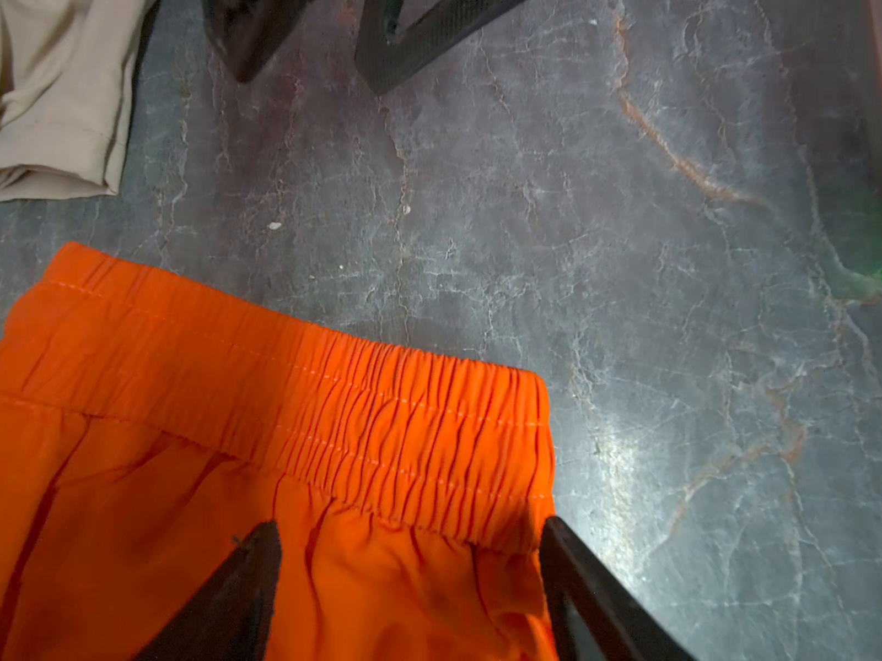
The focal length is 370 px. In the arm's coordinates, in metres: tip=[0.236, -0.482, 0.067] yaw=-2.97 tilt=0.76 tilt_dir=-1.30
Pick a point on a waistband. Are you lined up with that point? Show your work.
Waistband: at (415, 432)
Where the gripper would land if lowered vertically: (415, 518)
Offset right in the picture ~ 0.000 m
Offset up in the picture ~ 0.026 m
Picture right, in the arm's axes = (cos(yaw), sin(yaw)) = (cos(-2.97), sin(-2.97)) = (-0.985, -0.171)
Picture up, in the arm's axes = (-sin(yaw), cos(yaw)) = (0.171, -0.985)
Move = offset right * picture right + offset up * picture up = 0.000 * (-0.985, -0.171) + 0.026 * (0.171, -0.985) = (0.004, -0.026) m
Target = tip + move = (0.236, -0.482) + (0.004, -0.026) = (0.240, -0.508) m
Length of the move = sqrt(0.004**2 + (-0.026)**2) = 0.026 m
Lined up (within 0.02 m)? 0.026 >= 0.02, so no
